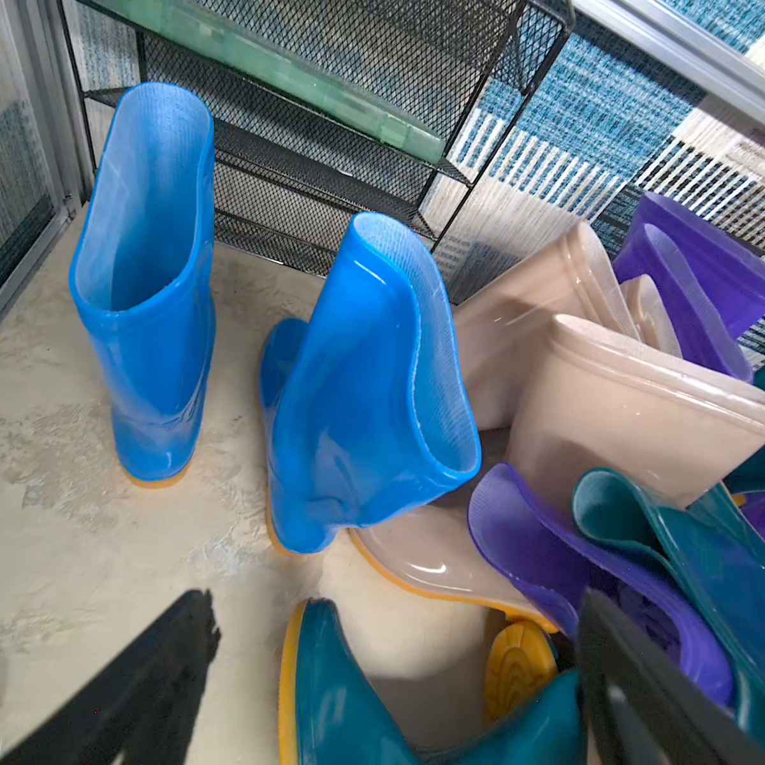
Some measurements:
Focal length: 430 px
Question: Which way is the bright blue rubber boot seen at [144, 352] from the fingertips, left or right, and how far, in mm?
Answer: 116 millimeters to the left

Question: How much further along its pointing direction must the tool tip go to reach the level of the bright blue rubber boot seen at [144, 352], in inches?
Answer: approximately 4.6 inches

